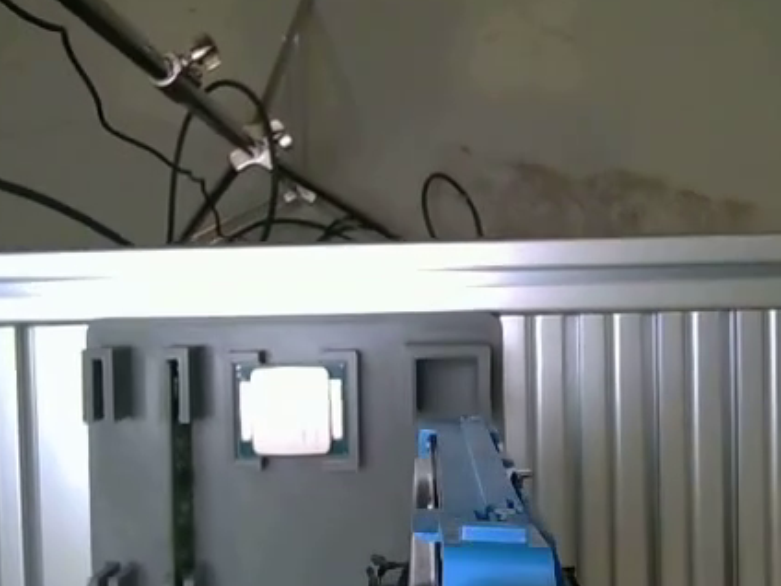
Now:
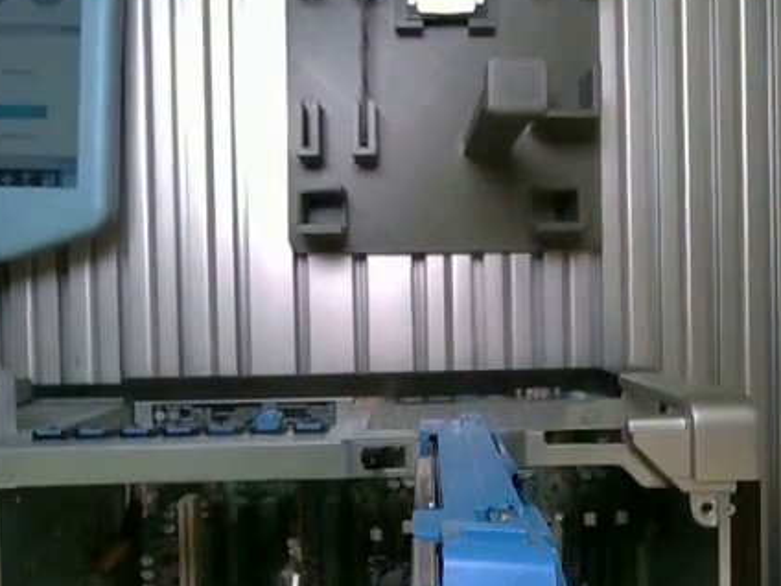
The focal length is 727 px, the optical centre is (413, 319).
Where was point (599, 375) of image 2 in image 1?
out of view
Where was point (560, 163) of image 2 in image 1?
out of view
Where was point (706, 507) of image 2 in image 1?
out of view
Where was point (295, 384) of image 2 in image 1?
out of view
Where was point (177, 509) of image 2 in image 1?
out of view
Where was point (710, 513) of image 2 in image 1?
out of view
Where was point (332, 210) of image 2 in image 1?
out of view
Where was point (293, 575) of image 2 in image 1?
out of view
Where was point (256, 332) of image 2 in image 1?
out of view
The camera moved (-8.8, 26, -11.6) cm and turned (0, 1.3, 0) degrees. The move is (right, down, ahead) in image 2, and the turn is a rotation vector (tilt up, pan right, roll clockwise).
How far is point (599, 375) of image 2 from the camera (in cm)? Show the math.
Same point in image 1: out of view, so can't triangulate
Depth by eye: about 46.9 cm
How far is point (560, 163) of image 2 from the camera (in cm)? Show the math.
Same point in image 1: out of view, so can't triangulate
Depth by eye: about 48.1 cm
